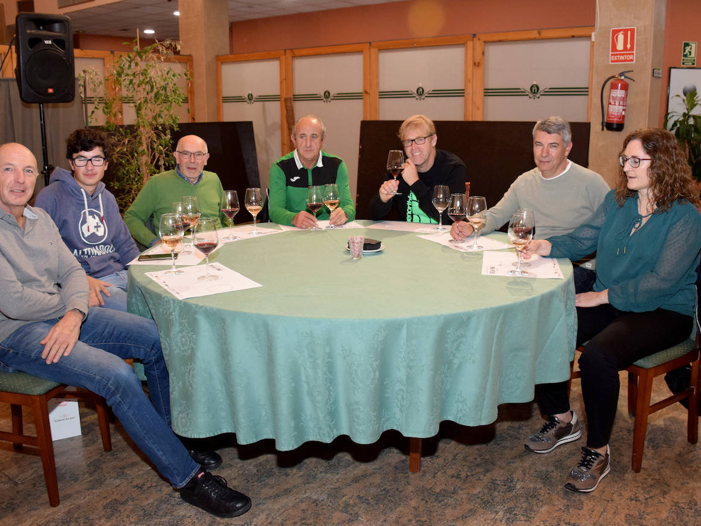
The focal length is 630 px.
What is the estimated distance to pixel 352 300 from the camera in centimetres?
200

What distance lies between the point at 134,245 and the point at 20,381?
1126 millimetres

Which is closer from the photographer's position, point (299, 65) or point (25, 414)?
point (25, 414)

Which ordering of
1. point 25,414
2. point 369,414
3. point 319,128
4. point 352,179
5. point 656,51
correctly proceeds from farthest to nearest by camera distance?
point 352,179
point 656,51
point 319,128
point 25,414
point 369,414

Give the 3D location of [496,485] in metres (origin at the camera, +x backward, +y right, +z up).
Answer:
(-2.44, 0.57, -0.86)

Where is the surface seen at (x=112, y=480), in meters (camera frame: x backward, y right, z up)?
(-2.51, -0.95, -0.87)

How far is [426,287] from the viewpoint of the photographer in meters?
2.12

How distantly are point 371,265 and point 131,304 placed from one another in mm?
972

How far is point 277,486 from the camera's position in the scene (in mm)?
2434

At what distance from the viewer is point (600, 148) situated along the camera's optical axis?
513 centimetres

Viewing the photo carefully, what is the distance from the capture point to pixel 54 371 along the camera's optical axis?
2229 mm

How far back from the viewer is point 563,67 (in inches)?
215

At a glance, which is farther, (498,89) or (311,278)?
(498,89)

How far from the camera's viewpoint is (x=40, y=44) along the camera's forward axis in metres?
4.23

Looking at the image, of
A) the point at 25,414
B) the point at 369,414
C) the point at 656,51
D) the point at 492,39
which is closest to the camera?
the point at 369,414

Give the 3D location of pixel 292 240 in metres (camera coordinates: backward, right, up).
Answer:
(-2.96, -0.27, 0.11)

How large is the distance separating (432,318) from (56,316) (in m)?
1.45

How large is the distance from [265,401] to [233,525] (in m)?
0.53

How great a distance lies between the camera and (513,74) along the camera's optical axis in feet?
18.9

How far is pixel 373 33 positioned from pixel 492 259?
930cm

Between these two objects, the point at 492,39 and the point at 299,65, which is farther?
the point at 299,65

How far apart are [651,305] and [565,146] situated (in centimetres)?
96

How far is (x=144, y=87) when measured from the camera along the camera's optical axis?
5.78 meters
